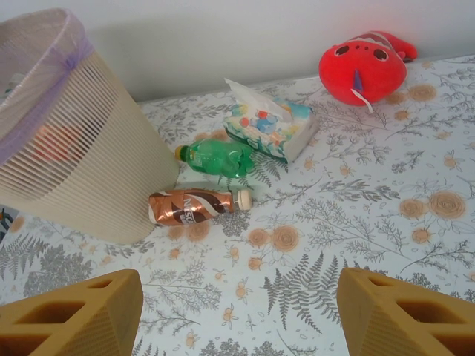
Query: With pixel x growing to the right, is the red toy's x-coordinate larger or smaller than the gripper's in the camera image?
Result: larger
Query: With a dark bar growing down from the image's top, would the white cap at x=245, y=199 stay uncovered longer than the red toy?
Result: yes
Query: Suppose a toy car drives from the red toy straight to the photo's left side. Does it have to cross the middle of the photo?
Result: yes
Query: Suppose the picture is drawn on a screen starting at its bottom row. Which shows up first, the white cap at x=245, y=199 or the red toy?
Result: the white cap
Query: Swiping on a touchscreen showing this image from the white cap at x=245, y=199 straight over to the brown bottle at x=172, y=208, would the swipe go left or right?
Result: left
